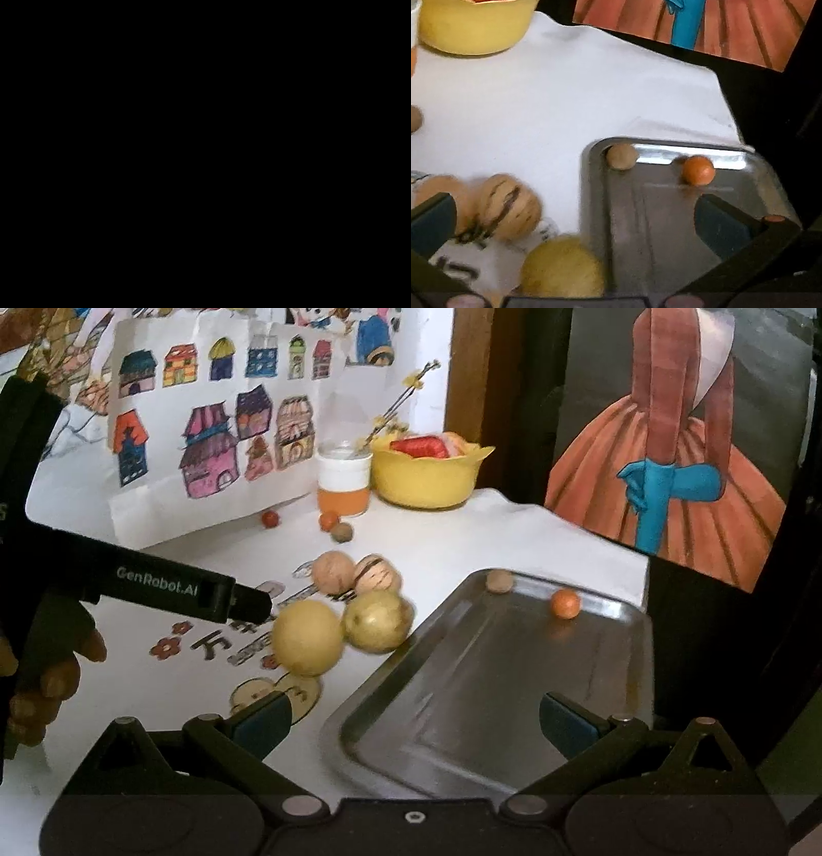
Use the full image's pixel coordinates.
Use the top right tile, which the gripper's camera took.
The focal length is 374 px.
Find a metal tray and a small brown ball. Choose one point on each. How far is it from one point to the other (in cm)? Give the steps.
Metal tray: at (652, 225), depth ≈ 30.9 cm
Small brown ball: at (621, 158), depth ≈ 35.5 cm
Offset across the image ≈ 5.9 cm
Depth offset = 35.5 - 30.9 = 4.6 cm
Straight-line distance = √(offset across the image² + depth offset²) = √(5.9² + 4.6²) = 7.5 cm
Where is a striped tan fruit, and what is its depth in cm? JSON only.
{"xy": [510, 206], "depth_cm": 24.9}
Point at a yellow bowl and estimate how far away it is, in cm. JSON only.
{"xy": [477, 19], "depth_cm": 41.9}
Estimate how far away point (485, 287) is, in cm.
23.5
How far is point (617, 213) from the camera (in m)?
0.32
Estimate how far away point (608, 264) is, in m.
0.27
